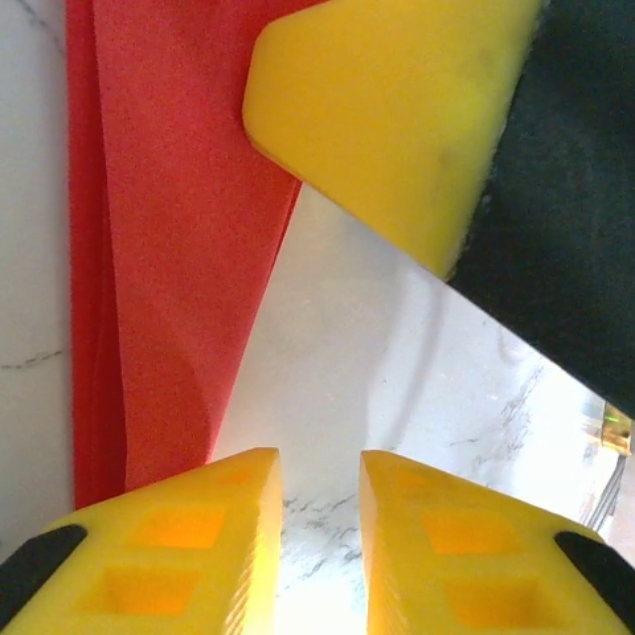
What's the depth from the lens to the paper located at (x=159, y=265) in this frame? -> It's roughly 7.7 centimeters from the lens.
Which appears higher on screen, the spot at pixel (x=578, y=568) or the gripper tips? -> In the photo, the gripper tips appear higher than the spot at pixel (x=578, y=568).
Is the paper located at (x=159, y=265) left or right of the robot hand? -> The paper located at (x=159, y=265)? left.
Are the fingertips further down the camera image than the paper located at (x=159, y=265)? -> Yes.
